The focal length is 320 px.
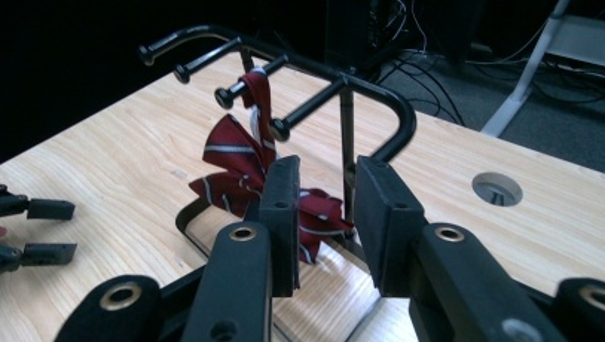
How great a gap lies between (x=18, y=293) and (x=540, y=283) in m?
0.48

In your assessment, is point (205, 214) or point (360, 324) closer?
point (360, 324)

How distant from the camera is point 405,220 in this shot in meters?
0.07

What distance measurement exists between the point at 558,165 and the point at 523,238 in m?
0.12

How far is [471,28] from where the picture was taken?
1.31 metres

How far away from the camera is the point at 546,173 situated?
36.1 centimetres

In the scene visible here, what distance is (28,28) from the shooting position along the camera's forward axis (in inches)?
26.37

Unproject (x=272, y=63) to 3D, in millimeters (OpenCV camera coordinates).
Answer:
(-17, -63, 190)

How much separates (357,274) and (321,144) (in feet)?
0.61

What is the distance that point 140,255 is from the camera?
32.7 cm

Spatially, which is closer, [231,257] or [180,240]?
[231,257]

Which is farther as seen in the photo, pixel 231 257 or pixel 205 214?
pixel 205 214

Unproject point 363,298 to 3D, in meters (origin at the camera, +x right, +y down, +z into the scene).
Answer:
(0.051, 0.107, 0.270)

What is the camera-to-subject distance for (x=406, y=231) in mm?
76

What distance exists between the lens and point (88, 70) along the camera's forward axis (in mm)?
795

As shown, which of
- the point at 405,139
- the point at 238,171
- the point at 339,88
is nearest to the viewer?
the point at 405,139

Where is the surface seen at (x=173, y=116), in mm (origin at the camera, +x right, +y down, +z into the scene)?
(-199, -83, 495)

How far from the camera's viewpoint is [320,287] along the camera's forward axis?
27.9 cm

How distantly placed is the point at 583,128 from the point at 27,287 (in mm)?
1774

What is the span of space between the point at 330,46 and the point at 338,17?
0.488 feet

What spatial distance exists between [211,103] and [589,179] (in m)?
0.50

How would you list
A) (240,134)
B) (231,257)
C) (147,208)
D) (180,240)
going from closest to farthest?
1. (231,257)
2. (240,134)
3. (180,240)
4. (147,208)

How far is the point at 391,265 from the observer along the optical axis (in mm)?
80
